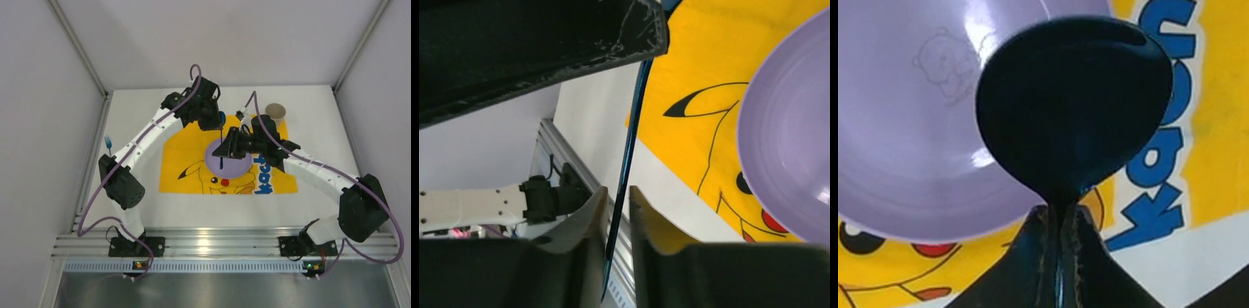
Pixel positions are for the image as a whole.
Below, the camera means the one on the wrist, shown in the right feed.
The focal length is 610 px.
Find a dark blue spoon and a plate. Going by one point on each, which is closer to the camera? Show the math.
Dark blue spoon: at (1072, 105), depth ≈ 12.9 cm
Plate: at (887, 74), depth ≈ 33.4 cm
Depths: 12.9 < 33.4
Closer to the camera: dark blue spoon
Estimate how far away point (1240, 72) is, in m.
0.445
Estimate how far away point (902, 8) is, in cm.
32.8
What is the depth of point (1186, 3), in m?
0.408
